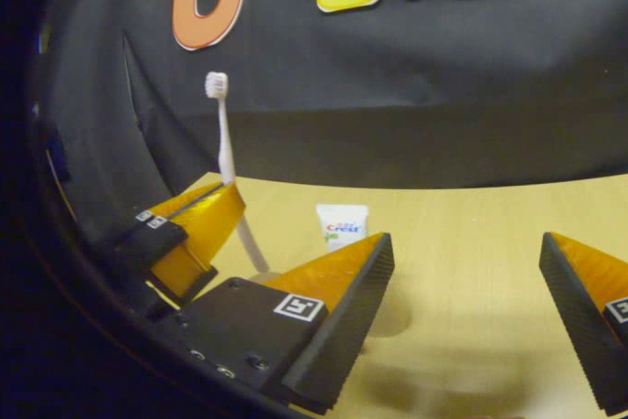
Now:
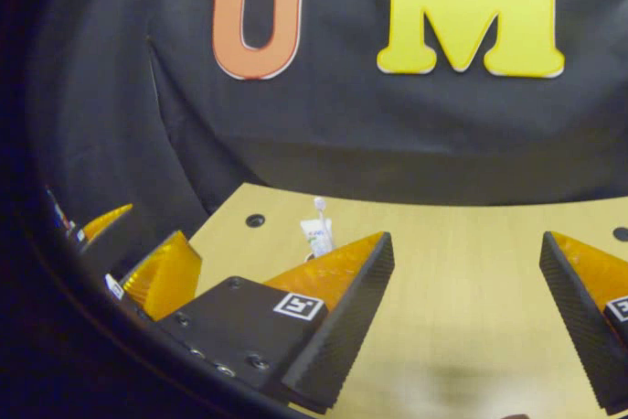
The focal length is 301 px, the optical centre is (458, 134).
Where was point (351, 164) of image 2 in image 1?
[299, 137]
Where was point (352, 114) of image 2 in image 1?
[294, 71]
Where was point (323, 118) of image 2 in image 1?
[265, 81]
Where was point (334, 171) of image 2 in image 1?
[282, 149]
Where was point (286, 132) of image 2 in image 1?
[233, 104]
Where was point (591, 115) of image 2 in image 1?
[600, 42]
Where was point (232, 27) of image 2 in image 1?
[188, 0]
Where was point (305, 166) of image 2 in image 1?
[254, 146]
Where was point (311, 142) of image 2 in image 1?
[256, 113]
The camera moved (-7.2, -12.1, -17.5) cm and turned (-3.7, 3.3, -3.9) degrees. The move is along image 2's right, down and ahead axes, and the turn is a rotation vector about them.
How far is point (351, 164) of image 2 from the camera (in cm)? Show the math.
In image 1: (299, 137)
Lens distortion: too large to triangulate
Depth ≈ 64.5 cm
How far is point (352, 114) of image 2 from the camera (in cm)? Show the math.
In image 1: (294, 71)
Lens distortion: too large to triangulate
Depth ≈ 59.1 cm
